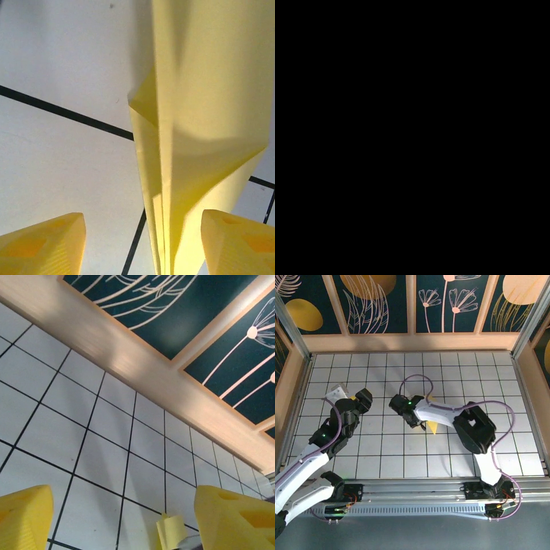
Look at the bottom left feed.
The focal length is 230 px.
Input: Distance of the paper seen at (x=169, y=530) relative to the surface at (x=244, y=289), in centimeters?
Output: 48.4 cm
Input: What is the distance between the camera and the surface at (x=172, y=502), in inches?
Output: 18.2 in
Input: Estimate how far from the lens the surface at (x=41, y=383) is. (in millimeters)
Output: 418 mm
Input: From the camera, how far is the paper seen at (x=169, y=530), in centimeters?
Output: 40.0 cm
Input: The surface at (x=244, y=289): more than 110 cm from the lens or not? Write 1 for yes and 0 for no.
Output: 0
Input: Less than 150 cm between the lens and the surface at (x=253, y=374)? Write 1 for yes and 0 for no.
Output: 1
